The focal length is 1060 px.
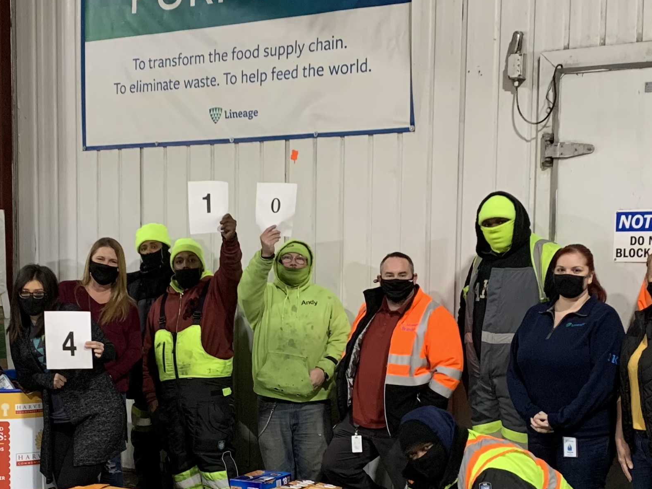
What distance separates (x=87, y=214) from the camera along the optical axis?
324 inches

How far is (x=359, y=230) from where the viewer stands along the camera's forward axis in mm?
7033

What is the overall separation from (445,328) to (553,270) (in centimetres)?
86

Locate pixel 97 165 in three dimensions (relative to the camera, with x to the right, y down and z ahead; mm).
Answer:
(-1789, -616, 8181)

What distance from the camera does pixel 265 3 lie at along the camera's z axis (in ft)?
24.0

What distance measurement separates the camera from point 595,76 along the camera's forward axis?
6207 mm

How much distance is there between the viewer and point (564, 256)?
5.31 metres

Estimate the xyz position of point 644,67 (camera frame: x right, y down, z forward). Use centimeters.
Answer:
(179, -99, 606)

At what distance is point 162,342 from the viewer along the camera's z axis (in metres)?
6.46

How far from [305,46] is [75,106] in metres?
2.20

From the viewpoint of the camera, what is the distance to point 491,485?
403cm

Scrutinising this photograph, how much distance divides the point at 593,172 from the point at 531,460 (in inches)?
98.0

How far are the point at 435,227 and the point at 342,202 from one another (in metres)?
0.71

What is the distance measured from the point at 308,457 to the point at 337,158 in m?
1.99

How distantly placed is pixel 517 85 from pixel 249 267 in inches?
76.9

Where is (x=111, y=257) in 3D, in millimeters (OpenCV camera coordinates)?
(-1271, 76, 6197)

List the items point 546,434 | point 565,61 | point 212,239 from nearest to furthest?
point 546,434 < point 565,61 < point 212,239

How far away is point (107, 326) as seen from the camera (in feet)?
19.9

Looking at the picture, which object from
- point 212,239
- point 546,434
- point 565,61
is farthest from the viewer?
point 212,239

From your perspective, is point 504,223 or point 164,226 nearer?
point 504,223

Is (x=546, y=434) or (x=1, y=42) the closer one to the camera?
(x=546, y=434)

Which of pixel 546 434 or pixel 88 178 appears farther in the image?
pixel 88 178

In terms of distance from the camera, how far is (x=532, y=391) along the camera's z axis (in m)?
5.29
